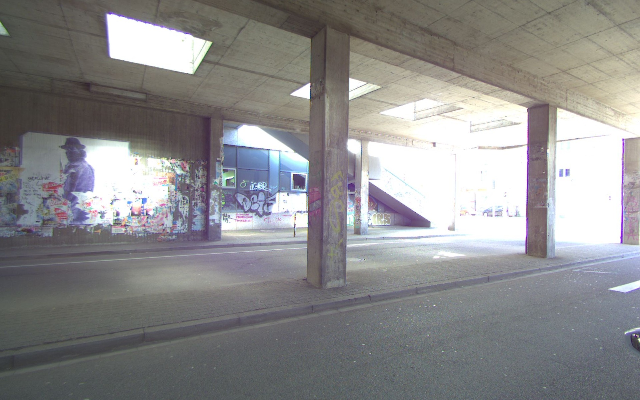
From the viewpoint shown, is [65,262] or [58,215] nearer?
[65,262]

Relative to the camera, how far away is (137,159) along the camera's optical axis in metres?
11.2

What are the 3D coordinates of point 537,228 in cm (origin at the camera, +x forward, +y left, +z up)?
(903, -592, -70)

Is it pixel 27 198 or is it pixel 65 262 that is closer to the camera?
pixel 65 262

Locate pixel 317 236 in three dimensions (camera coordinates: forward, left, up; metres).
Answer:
(5.25, 0.09, -0.53)

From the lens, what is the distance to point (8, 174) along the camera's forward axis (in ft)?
31.0

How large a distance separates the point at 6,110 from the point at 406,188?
17.8 m

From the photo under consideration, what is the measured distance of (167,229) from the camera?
38.3 feet

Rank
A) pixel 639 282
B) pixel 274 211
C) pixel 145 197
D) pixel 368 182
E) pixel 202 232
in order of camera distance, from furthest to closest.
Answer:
pixel 368 182 → pixel 274 211 → pixel 202 232 → pixel 145 197 → pixel 639 282

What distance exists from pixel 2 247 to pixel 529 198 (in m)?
14.9

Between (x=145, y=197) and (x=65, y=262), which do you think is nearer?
(x=65, y=262)

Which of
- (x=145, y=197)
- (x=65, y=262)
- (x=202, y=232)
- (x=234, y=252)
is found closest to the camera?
(x=65, y=262)

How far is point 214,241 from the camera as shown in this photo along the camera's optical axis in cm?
1145

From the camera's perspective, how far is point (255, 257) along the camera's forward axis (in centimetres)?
876

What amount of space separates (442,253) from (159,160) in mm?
9841

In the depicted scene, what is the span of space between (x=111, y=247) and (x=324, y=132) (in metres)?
8.20

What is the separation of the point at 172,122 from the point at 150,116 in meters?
0.73

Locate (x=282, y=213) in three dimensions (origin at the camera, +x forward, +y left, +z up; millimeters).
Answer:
(17774, 2178, -567)

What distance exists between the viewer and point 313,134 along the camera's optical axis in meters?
5.40

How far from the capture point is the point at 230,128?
16218mm

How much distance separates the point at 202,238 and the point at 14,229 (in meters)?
5.25

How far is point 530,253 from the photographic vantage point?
8.98 m

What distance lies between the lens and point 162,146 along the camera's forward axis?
11.6m
